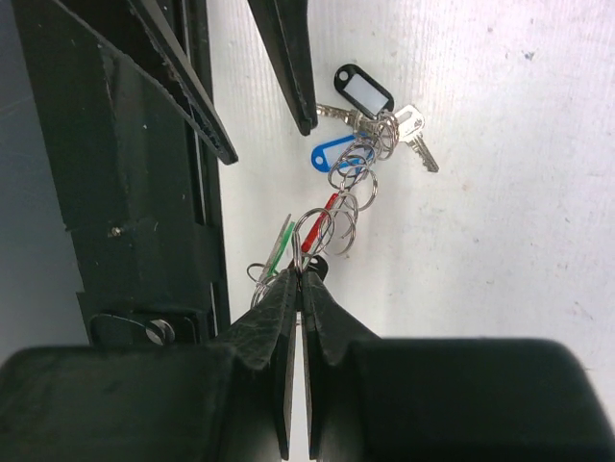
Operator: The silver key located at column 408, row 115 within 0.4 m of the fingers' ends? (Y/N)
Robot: Y.
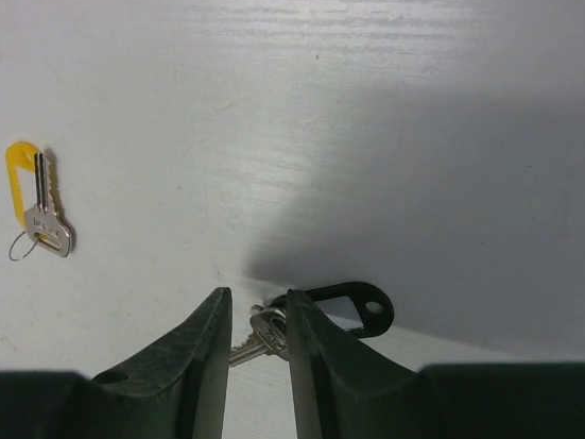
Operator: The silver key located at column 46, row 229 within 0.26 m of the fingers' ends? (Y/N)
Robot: Y.
